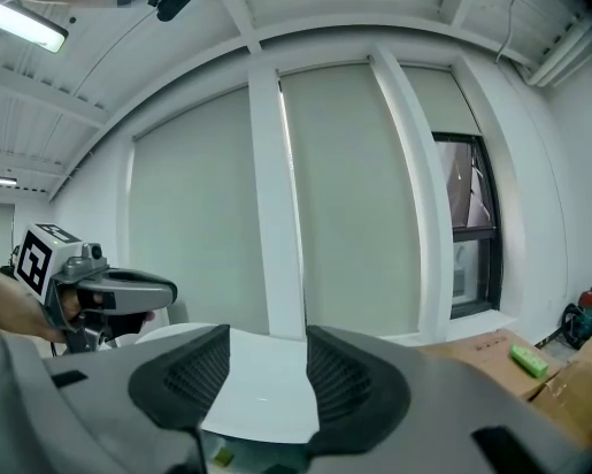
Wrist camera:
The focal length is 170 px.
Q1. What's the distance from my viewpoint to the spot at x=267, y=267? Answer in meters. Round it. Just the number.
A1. 0.99

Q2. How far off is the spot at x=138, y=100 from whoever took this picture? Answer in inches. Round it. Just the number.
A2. 38

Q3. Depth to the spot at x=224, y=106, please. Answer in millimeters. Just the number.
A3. 1143

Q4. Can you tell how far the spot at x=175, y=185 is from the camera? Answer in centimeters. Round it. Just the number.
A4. 120

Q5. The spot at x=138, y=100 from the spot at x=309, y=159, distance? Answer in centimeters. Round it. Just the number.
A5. 173

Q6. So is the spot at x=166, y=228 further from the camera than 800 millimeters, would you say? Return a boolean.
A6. true

